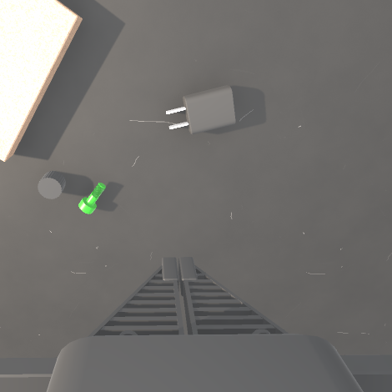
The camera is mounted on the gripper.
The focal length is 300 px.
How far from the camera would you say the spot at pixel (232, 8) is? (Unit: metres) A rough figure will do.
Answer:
It's about 0.23 metres away.
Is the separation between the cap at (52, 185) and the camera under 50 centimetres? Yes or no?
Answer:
yes
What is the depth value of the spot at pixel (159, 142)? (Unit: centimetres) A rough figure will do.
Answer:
Looks like 27 centimetres.
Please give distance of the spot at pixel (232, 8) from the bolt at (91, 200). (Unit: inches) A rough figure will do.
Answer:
8 inches
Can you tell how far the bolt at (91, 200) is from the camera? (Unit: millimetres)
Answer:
It's roughly 269 millimetres from the lens.
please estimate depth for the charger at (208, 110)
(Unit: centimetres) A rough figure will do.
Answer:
I'd say 25 centimetres.
